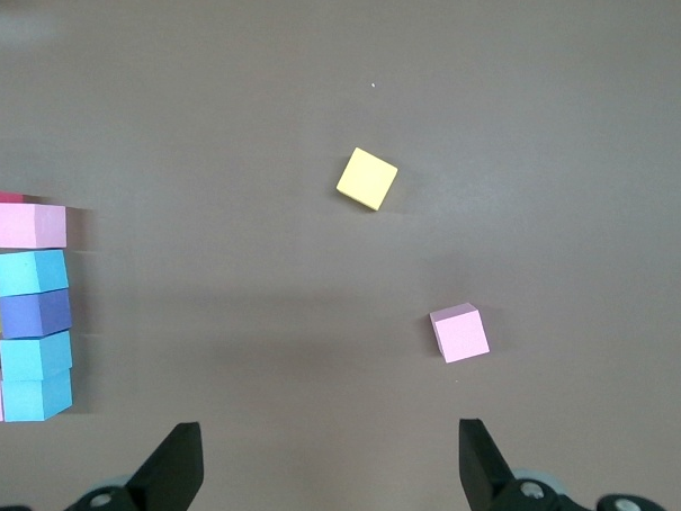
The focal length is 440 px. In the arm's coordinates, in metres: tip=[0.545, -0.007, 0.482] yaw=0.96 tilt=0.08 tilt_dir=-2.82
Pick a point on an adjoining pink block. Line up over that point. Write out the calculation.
Adjoining pink block: pixel (458, 326)
Going straight down, the gripper lands at: (370, 287)
Gap right in the picture: about 0.119 m
Gap up in the picture: about -0.048 m
Picture right, in the arm's axes = (cos(yaw), sin(yaw)) = (cos(0.96), sin(0.96)) = (0.574, 0.819)
Picture up, in the arm's axes = (-sin(yaw), cos(yaw)) = (-0.819, 0.574)
Move = gap right * picture right + gap up * picture up = 0.119 * (0.574, 0.819) + (-0.048) * (-0.819, 0.574) = (0.108, 0.070) m
Target = tip + move = (0.545, -0.007) + (0.108, 0.070) = (0.653, 0.063) m
Length of the move = sqrt(0.108^2 + 0.070^2) = 0.129 m
Lined up before the move (within 0.02 m)? 0.129 >= 0.02, so no
